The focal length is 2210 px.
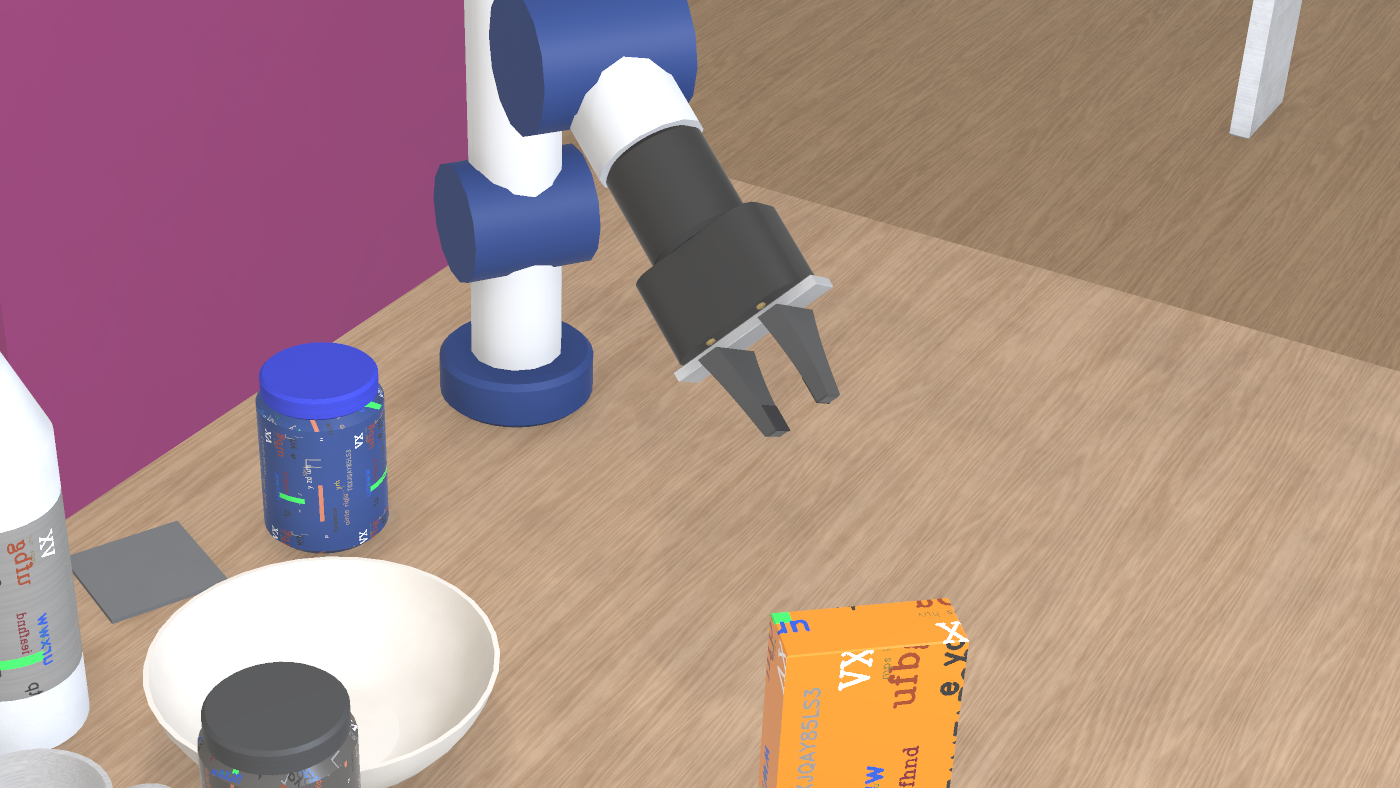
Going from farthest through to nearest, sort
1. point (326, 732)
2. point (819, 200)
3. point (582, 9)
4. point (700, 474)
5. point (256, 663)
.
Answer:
point (819, 200) → point (700, 474) → point (256, 663) → point (582, 9) → point (326, 732)

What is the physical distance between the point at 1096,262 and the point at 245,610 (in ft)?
7.990

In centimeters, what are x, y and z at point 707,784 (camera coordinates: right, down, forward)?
(0.4, 21.7, 122.7)

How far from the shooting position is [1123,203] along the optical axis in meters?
3.709

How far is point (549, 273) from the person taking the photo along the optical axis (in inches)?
59.25

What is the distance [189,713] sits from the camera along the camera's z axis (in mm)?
1226

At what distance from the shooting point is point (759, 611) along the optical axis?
4.480 ft

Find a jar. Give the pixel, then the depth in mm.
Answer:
[278, 730], 1043 mm

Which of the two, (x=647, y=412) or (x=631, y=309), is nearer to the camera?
(x=647, y=412)

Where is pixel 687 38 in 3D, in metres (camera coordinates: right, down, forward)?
(-0.007, -0.192, 1.193)

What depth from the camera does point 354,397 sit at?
134.7cm

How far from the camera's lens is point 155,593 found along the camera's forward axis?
53.19 inches

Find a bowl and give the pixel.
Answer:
[348,630]

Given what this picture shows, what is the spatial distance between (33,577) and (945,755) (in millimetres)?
489

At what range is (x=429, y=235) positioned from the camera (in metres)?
2.632

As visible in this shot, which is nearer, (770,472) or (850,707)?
(850,707)

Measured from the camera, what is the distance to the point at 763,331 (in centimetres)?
116.8

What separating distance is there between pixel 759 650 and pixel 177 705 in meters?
0.344

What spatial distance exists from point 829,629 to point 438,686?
0.924 ft
